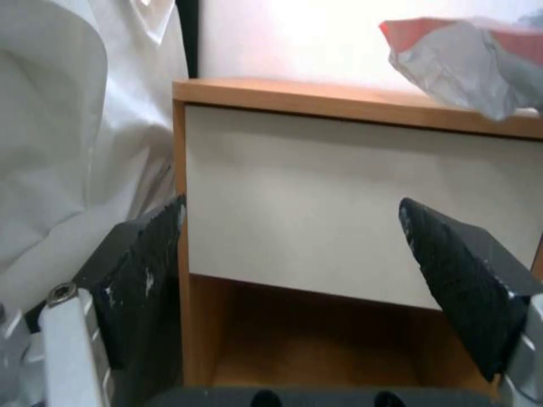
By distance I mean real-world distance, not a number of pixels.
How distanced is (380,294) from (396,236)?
51 millimetres

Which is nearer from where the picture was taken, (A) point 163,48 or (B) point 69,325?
(B) point 69,325

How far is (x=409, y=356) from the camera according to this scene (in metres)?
0.534

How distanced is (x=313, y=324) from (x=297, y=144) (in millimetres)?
415

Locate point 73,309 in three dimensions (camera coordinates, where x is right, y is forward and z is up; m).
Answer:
(-0.049, 0.067, -0.020)

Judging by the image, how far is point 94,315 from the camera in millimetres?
71

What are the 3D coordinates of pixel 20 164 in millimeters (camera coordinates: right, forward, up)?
(-128, 139, 14)

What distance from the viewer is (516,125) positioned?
0.734ft

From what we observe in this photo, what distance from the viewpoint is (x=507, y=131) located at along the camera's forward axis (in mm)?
226

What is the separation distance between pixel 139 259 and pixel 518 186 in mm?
319

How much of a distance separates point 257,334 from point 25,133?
0.491 m

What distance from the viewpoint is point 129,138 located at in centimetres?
30.1

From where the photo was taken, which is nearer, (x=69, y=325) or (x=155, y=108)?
(x=69, y=325)

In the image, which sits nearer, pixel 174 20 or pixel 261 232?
pixel 261 232

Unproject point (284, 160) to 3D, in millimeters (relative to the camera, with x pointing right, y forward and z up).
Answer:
(12, 262, 29)

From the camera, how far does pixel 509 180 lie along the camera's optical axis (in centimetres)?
25.0

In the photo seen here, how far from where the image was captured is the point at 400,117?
0.226 metres

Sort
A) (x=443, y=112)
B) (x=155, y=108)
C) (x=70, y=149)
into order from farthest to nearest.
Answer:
1. (x=155, y=108)
2. (x=443, y=112)
3. (x=70, y=149)

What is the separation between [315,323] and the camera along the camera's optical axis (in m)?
0.594

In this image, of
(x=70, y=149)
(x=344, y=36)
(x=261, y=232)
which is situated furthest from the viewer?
(x=344, y=36)

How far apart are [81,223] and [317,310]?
503 mm

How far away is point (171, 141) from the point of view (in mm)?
369

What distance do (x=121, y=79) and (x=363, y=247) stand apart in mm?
298
